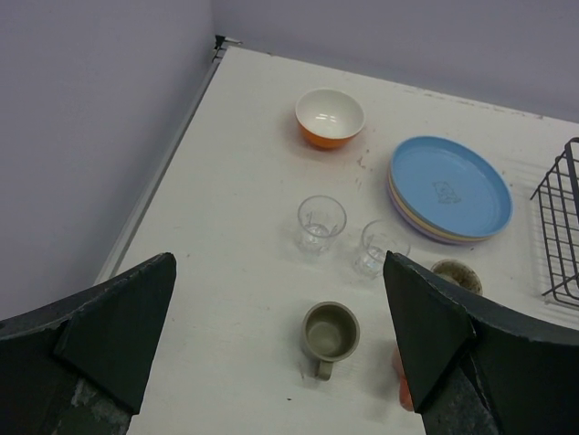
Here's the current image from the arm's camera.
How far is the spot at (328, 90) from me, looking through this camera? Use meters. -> 0.604 m.
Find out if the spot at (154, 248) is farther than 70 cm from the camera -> No.
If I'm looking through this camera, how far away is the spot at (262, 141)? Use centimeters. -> 60.3 cm.
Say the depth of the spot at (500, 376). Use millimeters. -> 71 mm.
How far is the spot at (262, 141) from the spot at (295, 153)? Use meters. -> 0.060 m.
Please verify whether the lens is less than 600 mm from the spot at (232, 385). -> Yes.
